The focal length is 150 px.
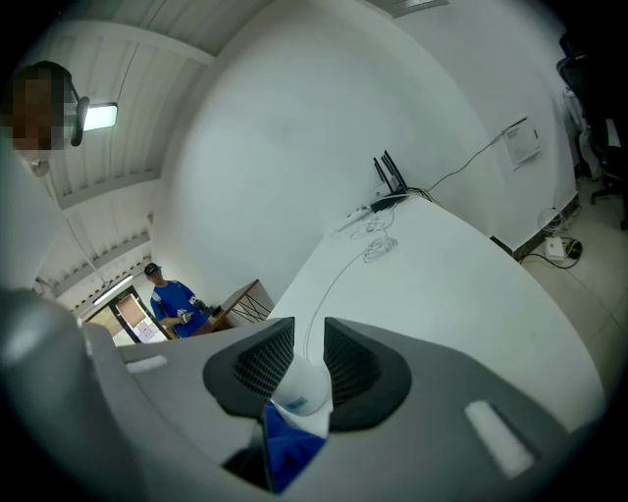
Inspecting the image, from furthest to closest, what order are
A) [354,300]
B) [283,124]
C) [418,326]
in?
[283,124] > [354,300] > [418,326]

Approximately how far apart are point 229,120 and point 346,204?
1.12 m

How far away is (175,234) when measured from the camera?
173.8 cm

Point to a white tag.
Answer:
(300, 389)

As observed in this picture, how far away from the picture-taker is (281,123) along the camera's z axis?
0.79 meters

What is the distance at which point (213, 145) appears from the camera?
983mm

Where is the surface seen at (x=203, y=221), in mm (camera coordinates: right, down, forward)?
(-1176, -277, 1389)

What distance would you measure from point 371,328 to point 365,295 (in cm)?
20.4

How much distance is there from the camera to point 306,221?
1052 mm

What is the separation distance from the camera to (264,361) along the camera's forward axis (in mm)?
71

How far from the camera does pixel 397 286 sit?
0.758 feet

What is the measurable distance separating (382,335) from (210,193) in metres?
1.61

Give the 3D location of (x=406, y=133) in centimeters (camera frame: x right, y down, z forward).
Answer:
(52.3, -62.6, 62.1)

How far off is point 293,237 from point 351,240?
63.3 centimetres

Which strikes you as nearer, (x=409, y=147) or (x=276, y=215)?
(x=409, y=147)

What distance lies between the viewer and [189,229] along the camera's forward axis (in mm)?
1546

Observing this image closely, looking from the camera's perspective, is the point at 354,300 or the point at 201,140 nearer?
the point at 354,300

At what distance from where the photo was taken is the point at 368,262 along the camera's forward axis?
36.7 cm
